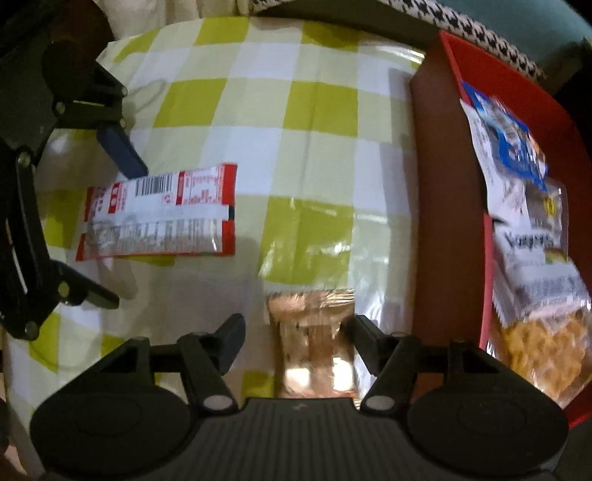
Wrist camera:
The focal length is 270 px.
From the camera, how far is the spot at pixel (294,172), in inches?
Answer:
7.2
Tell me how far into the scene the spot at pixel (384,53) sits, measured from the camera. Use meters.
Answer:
0.212
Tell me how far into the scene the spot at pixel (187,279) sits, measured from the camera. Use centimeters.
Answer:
16.9
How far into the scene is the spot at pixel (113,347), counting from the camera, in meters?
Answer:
0.159
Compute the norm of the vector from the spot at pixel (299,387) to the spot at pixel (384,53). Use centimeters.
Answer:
29.7
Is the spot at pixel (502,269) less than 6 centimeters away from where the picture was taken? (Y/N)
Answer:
N
